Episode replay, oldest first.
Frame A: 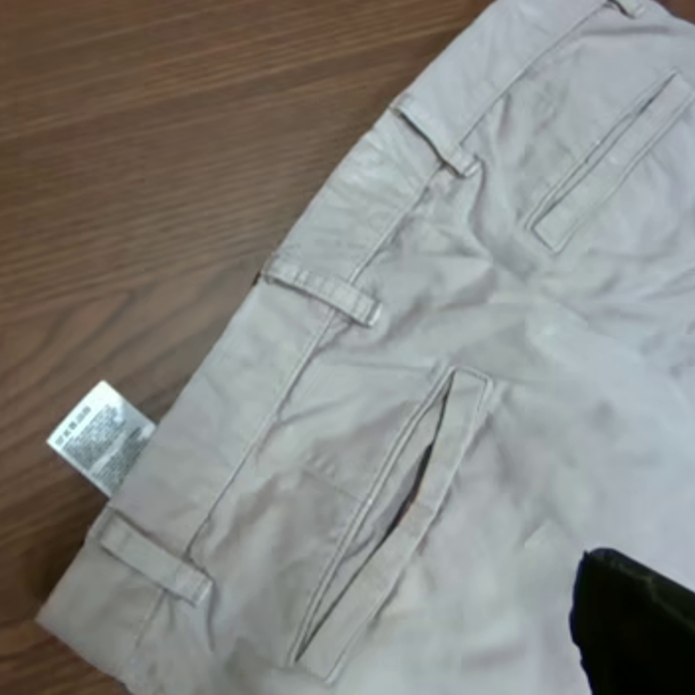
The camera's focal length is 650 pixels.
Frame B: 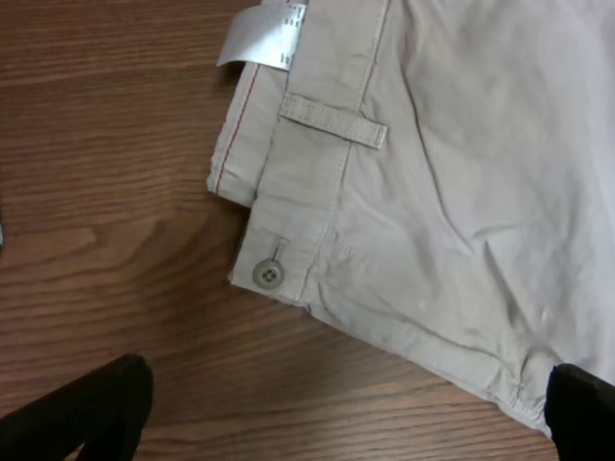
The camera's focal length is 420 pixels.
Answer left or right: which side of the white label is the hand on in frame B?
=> right
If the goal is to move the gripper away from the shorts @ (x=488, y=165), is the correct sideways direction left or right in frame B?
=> left
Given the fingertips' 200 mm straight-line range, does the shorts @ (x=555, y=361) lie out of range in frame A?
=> Yes.
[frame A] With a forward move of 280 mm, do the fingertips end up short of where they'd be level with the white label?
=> No.
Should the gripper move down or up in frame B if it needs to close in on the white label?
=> up
